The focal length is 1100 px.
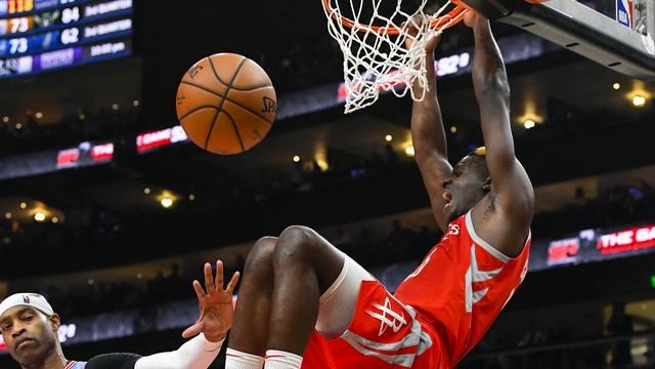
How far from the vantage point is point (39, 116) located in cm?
2709

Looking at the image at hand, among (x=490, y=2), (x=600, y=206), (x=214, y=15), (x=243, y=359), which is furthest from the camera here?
(x=214, y=15)

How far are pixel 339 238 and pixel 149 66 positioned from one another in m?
6.49

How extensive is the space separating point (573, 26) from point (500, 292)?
1.19 meters

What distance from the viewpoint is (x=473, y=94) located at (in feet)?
68.5

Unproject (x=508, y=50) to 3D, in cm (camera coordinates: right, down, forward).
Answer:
(310, -229, 1891)

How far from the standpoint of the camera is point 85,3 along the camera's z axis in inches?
685

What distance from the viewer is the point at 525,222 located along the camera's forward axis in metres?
4.07

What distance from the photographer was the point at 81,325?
21.3m

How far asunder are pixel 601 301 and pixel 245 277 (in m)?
15.9

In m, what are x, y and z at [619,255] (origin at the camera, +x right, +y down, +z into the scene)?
(4.44, 1.08, 16.73)

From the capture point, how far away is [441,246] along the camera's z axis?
4195 millimetres

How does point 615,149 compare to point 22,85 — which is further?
point 22,85

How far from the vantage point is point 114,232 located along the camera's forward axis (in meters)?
23.0

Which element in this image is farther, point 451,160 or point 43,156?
point 43,156

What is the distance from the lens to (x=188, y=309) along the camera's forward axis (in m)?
20.3

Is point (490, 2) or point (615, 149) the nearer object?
point (490, 2)

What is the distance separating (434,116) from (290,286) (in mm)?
1737

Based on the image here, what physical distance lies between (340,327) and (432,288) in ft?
1.69

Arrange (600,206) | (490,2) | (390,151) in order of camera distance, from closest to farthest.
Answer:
(490,2)
(600,206)
(390,151)

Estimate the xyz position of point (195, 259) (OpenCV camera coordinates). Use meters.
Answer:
(-2.93, 1.67, 24.53)

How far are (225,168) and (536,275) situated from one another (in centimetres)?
943

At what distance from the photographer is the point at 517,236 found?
4066 millimetres
